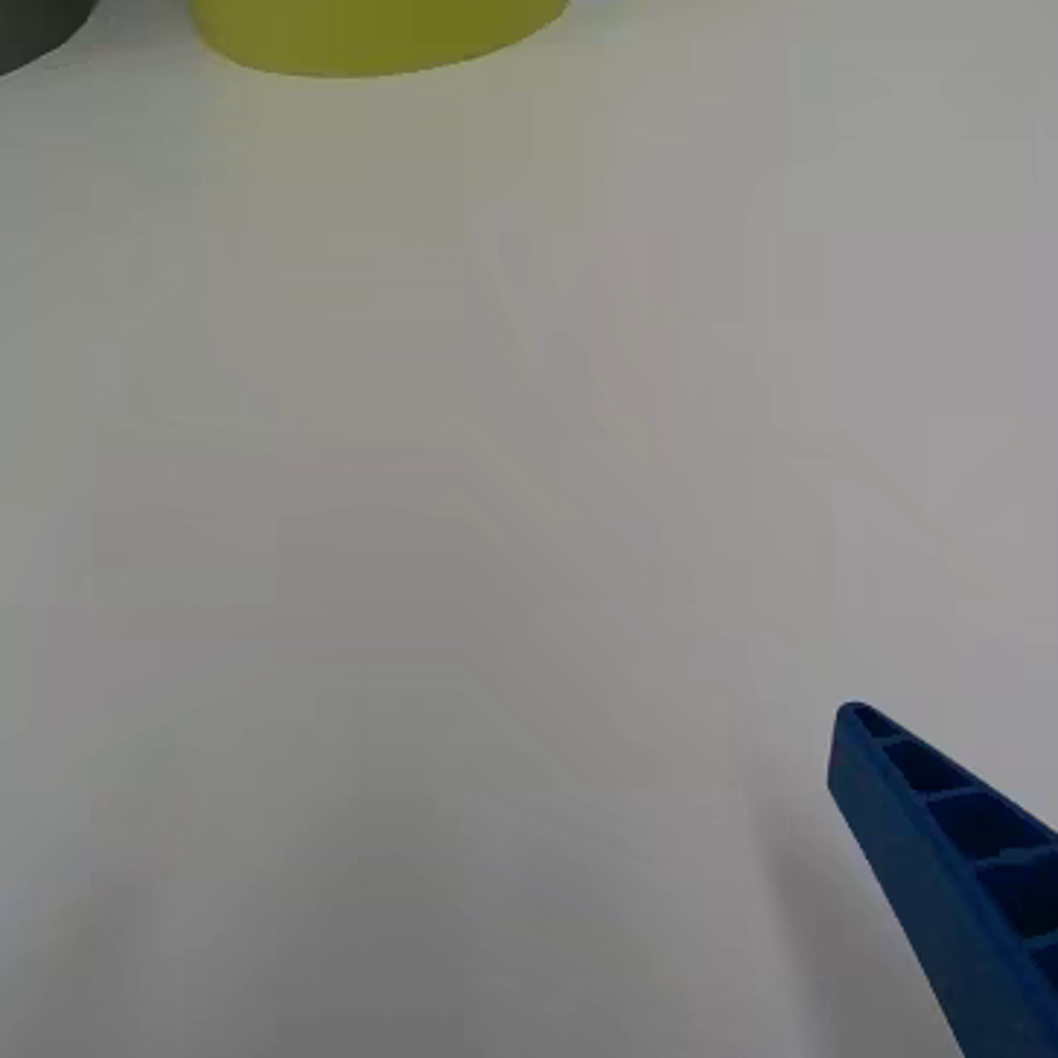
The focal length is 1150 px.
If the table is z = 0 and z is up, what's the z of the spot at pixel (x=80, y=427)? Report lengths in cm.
0.0
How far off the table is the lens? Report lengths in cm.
17.6
